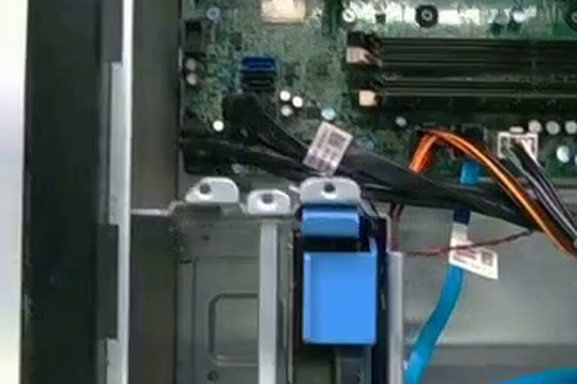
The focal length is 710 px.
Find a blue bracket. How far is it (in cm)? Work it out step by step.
Pixel: (342, 279)
Opposite edges: (339, 206), (341, 345)
Size in pixels = sqrt((341 - 339)^2 + (345 - 206)^2) = 139 px
Actual size ≈ 4.0 cm
Depth = focal length * actual size / size in pixels = 710 * 4.0 / 139 = 20.4 cm
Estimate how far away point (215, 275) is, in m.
0.359
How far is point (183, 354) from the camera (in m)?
0.357
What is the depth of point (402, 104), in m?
0.337
